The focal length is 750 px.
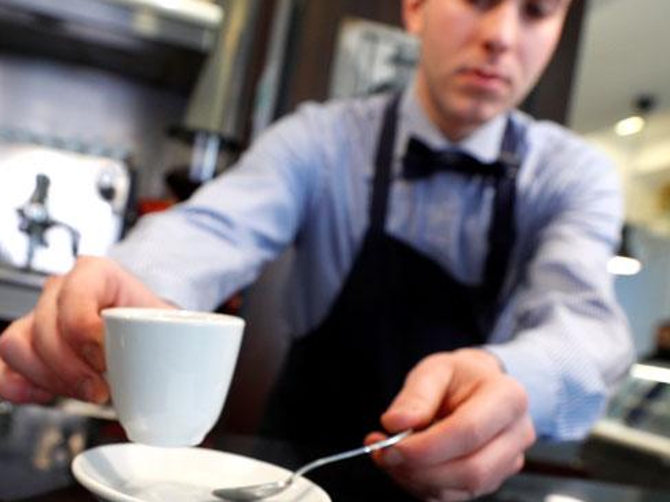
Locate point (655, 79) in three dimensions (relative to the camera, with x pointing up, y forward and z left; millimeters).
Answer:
(598, 2880, -1104)

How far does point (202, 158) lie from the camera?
88.8 inches

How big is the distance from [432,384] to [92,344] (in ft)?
0.94

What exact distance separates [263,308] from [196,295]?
1105 mm

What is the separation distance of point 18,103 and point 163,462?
2.58m

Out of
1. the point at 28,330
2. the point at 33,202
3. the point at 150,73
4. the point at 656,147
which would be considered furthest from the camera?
the point at 656,147

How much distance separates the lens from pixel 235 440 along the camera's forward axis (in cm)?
87

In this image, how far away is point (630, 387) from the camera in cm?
246

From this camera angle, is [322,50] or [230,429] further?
[322,50]

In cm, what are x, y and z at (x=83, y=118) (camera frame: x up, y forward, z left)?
(52, 285, 99)

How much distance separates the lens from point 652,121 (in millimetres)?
3353

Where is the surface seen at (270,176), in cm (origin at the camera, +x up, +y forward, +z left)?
(12, 123, 11)

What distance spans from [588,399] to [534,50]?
21.4 inches

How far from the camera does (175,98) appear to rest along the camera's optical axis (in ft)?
9.74

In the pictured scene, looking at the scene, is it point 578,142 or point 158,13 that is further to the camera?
point 158,13

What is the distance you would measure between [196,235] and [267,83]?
149cm

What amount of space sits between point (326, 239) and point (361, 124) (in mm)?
228

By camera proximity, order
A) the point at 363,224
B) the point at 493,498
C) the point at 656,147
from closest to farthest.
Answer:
1. the point at 493,498
2. the point at 363,224
3. the point at 656,147

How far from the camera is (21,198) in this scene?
2.20 metres

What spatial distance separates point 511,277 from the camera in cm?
135

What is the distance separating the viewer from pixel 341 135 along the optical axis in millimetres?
1382

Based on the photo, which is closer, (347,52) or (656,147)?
(347,52)

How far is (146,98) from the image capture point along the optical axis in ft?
9.65
